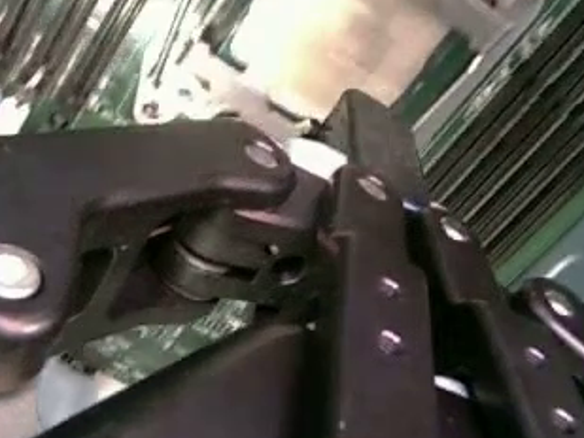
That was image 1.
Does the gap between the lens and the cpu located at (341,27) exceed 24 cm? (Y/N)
N
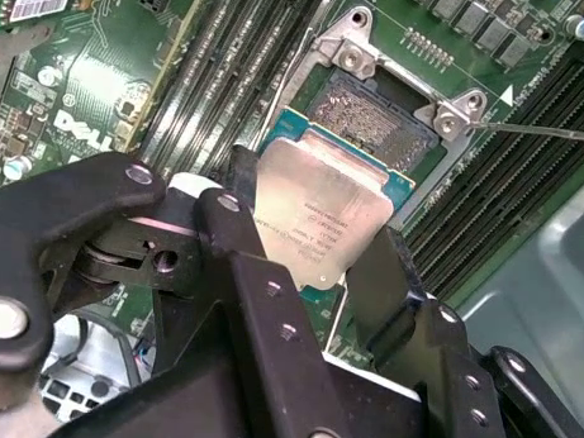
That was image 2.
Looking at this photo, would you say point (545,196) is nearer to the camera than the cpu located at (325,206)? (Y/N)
N
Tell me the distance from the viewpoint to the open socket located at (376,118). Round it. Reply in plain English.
The depth is 20 cm.
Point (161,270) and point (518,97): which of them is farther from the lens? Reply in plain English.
Point (518,97) is more distant.
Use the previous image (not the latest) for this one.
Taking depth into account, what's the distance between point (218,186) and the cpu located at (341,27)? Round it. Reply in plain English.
9 cm
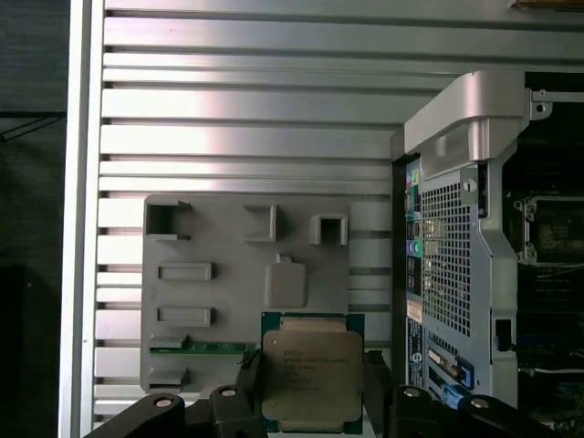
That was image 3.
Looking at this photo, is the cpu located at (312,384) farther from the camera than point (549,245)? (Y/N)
N
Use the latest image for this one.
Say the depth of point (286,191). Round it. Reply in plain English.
I'd say 39 cm.
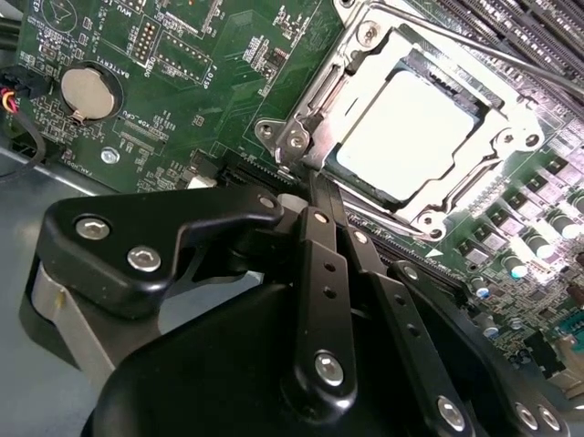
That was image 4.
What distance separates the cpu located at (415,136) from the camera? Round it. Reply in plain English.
That's 14 cm.
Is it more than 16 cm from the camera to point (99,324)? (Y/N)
N
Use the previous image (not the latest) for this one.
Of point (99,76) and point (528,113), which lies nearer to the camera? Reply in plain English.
Point (528,113) is closer.
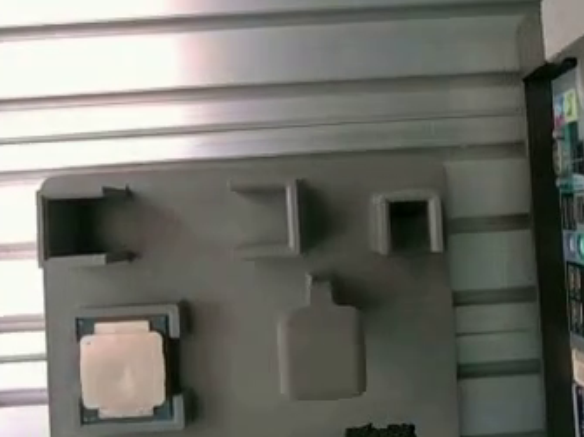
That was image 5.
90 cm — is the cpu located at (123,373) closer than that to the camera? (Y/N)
Y
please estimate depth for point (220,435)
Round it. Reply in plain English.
It's 38 cm away.
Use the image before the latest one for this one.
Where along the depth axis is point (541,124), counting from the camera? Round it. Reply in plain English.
That's 14 cm.
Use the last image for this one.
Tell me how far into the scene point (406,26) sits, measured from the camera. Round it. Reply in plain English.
The depth is 37 cm.
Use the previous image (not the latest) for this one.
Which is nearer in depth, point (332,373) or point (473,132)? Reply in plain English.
Point (332,373) is in front.
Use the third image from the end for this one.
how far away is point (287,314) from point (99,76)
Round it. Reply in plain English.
It comes to 36 cm.
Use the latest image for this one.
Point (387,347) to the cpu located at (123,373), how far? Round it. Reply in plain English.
About 14 cm.
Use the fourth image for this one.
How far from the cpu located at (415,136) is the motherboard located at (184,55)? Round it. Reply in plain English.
About 9 cm.
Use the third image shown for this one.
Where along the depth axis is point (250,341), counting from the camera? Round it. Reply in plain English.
Its depth is about 38 cm.
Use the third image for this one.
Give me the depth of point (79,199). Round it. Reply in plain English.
Roughly 39 cm from the viewpoint.
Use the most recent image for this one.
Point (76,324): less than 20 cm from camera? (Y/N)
N
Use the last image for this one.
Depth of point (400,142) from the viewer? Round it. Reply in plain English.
Looks like 38 cm.
